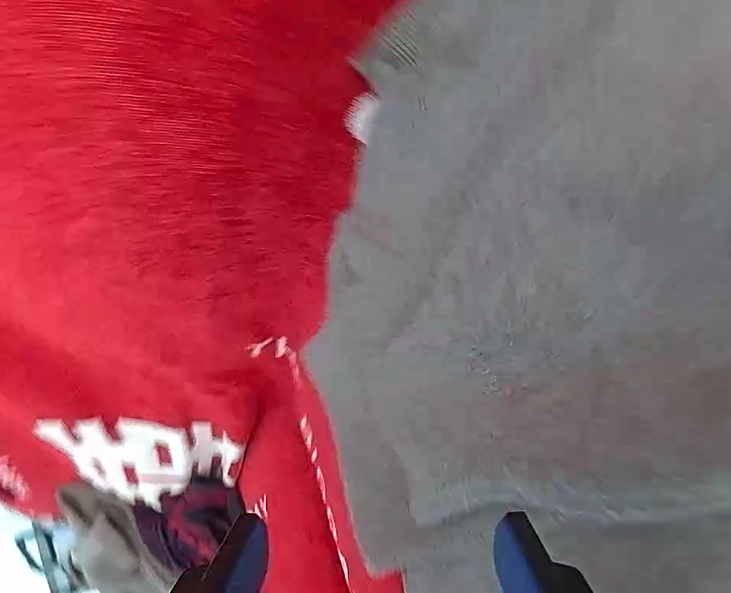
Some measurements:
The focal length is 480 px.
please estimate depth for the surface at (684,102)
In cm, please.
About 10.9 cm
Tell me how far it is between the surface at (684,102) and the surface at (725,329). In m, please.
About 0.066 m
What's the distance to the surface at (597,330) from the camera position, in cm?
About 14.0 cm
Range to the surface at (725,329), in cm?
About 10.1 cm
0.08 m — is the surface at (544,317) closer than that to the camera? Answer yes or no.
No
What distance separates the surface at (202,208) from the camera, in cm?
About 28.1 cm
